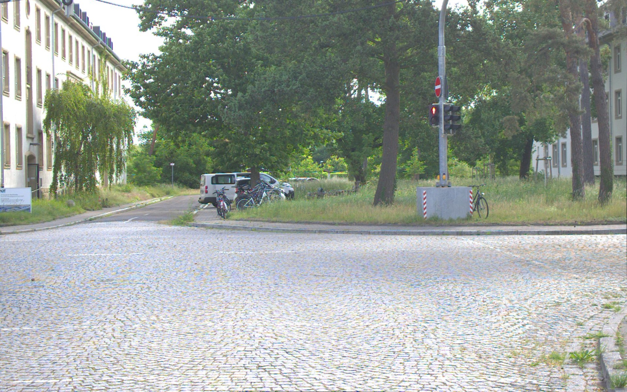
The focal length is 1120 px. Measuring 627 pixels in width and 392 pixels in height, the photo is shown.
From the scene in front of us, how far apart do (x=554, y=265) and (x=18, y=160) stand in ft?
131

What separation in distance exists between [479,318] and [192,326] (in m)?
3.11

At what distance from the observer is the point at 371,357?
9.36 metres

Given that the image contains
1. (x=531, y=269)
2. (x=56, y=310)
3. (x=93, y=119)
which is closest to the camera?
(x=56, y=310)

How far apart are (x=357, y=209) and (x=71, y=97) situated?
1117 inches

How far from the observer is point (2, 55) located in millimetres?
51271

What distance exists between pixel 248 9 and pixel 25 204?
13.4 m

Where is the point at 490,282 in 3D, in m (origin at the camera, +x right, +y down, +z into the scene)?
(2.54, 1.27, 15.88)

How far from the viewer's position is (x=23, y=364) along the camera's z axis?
9201 millimetres

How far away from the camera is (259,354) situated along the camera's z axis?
31.2ft

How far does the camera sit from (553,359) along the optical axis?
9583 millimetres

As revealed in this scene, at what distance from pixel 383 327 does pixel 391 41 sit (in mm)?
26665

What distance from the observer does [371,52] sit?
3538 centimetres

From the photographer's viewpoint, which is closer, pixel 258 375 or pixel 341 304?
pixel 258 375

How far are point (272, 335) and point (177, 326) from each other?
1.24 meters

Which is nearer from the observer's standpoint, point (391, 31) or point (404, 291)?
point (404, 291)

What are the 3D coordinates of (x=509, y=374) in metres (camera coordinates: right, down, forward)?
(1.56, 1.42, 8.79)

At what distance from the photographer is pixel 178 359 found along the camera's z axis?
921 centimetres

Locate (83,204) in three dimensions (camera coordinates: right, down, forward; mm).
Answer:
(-10442, 543, 51232)

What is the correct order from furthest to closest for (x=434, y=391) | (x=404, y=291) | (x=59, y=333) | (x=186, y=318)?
(x=404, y=291) > (x=186, y=318) > (x=59, y=333) > (x=434, y=391)

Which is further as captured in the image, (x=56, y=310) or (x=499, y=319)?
(x=56, y=310)

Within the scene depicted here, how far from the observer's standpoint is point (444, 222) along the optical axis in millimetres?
31644

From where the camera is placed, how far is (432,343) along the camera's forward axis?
10277 mm
